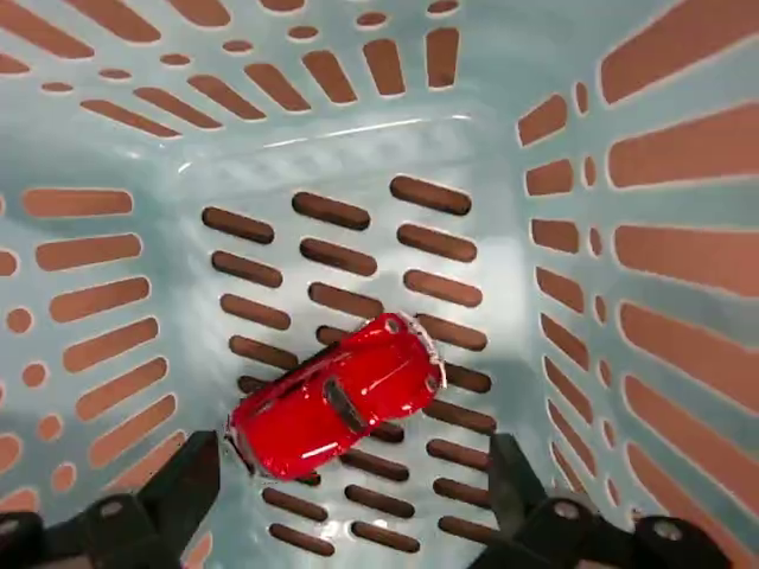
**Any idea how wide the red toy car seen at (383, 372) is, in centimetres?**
It measures about 4.3 centimetres.

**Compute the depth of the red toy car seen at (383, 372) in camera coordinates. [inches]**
That's 8.0 inches.

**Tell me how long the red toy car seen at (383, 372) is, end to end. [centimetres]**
10.1 centimetres end to end.

